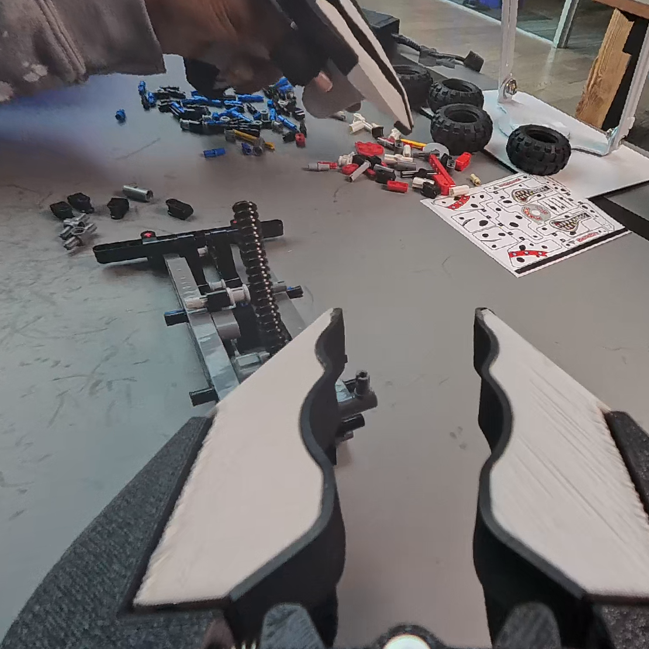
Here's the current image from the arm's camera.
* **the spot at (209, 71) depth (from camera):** 38 centimetres
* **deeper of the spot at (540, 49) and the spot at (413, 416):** the spot at (540, 49)
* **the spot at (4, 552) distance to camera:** 18 centimetres
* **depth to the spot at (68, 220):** 31 centimetres
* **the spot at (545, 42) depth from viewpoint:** 363 centimetres
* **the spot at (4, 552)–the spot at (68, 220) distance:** 20 centimetres
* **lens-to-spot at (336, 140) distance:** 43 centimetres
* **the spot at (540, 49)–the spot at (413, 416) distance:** 422 centimetres
